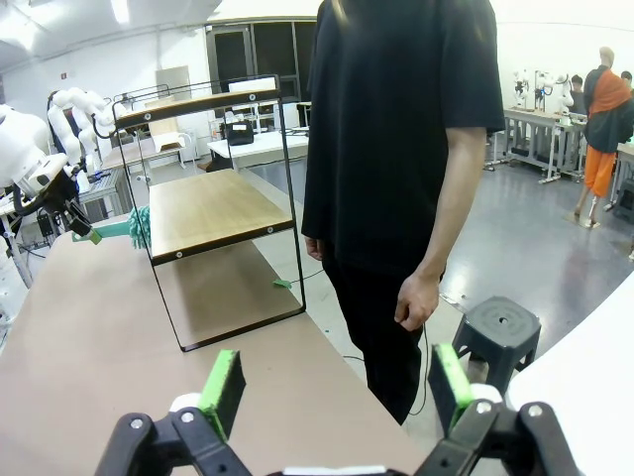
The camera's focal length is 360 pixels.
closer one (the spot at (253, 458), the spot at (323, 172)): the spot at (253, 458)
proximity winner the spot at (250, 43) vs the spot at (506, 149): the spot at (506, 149)
the spot at (130, 21) / the spot at (250, 43) distance: 238 centimetres
the spot at (130, 21) camera depth: 411 centimetres
depth of the spot at (84, 245): 90 centimetres
d(the spot at (506, 149), the spot at (84, 245)): 505 centimetres
the spot at (127, 393) to the spot at (323, 172) straight line: 55 centimetres
